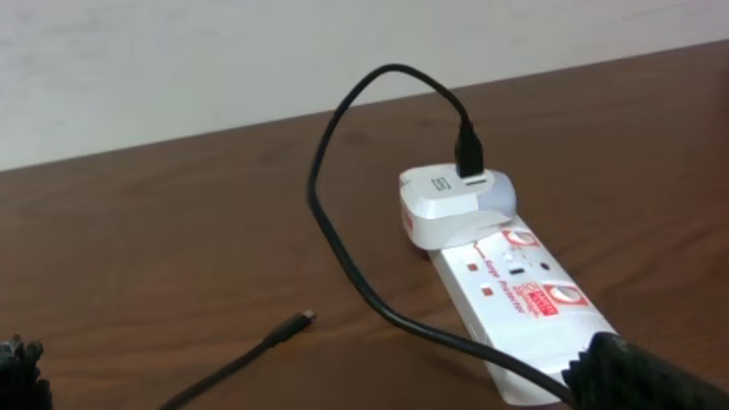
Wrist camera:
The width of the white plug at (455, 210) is 2.8 inches.
